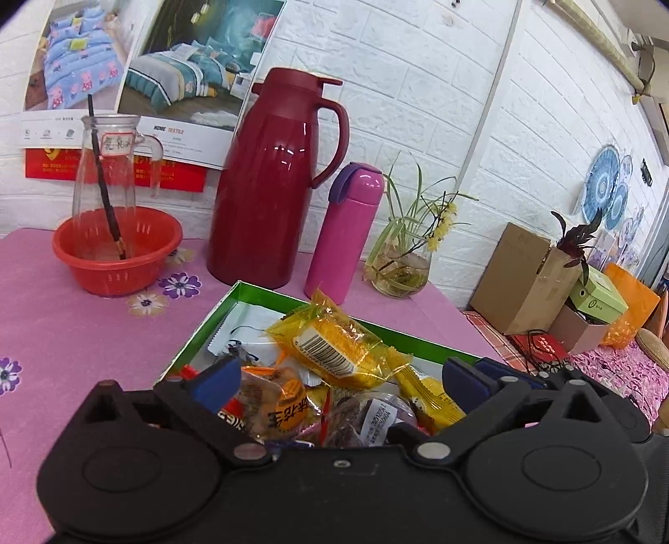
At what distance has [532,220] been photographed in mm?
720

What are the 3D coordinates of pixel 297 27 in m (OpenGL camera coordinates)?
(-0.067, 0.386, -0.342)

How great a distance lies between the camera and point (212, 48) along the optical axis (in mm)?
307

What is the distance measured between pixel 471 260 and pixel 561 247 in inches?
9.62

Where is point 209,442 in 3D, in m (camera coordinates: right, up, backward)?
(-0.031, -0.036, -0.061)

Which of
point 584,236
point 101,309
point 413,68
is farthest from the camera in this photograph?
point 584,236

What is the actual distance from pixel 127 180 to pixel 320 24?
1.167 feet

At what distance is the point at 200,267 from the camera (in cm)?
41.8

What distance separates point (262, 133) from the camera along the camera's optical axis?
0.340 metres

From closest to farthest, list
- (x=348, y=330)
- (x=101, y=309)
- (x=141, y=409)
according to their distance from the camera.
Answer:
1. (x=141, y=409)
2. (x=348, y=330)
3. (x=101, y=309)

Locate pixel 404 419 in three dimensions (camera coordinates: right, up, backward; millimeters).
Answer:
(42, -90, -195)

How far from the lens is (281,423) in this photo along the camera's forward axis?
189mm

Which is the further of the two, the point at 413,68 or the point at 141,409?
the point at 413,68

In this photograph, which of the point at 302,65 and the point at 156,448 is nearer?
the point at 156,448

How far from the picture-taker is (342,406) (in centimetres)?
20.3

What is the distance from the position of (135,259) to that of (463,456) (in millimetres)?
337

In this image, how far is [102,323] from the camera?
26.2cm

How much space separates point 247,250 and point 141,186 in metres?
0.213

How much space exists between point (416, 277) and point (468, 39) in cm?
47.3

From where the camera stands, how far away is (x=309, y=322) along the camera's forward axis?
213mm

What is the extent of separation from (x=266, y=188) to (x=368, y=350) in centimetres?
24.1

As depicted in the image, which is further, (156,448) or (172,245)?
(172,245)

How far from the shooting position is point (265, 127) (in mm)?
337
